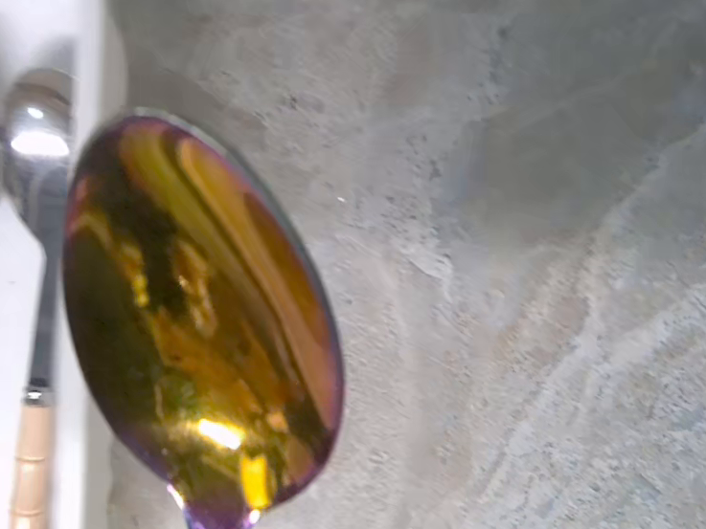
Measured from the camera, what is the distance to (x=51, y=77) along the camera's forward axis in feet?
0.569

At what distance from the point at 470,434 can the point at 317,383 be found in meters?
0.124

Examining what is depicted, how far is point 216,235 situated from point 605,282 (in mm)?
151

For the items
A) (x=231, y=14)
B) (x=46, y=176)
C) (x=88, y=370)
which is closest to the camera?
(x=88, y=370)

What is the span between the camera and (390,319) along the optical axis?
0.203 metres

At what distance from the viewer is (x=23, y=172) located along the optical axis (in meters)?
0.171

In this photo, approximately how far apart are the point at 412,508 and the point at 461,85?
4.66 inches

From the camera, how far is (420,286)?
20.4 centimetres

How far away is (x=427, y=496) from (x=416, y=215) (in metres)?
0.079

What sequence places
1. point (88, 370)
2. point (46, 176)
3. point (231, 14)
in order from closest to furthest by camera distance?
1. point (88, 370)
2. point (46, 176)
3. point (231, 14)

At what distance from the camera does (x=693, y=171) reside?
213 millimetres

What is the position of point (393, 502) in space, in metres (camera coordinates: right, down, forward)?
(0.010, 0.068, 0.204)

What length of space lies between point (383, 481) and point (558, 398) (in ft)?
0.182

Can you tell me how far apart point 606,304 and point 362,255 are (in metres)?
0.070

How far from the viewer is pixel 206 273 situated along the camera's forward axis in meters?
0.086

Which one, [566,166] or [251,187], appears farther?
[566,166]

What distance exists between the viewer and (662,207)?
0.213 m

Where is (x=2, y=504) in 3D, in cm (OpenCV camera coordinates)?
(-11.2, 7.3, 18.7)

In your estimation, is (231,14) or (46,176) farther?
(231,14)

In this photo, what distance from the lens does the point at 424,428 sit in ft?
0.673

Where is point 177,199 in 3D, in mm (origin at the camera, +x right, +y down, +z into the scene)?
(-24, -8, 87)

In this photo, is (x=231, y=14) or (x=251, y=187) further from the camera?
(x=231, y=14)

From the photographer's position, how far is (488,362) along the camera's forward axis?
20.7cm
